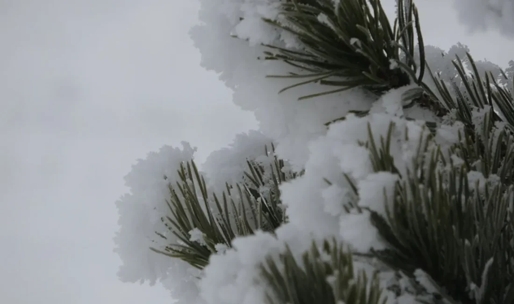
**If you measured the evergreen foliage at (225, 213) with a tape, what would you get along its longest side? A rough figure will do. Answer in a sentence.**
My estimate is 95 mm.

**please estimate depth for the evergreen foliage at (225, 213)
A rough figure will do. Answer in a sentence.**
Its depth is about 349 mm.

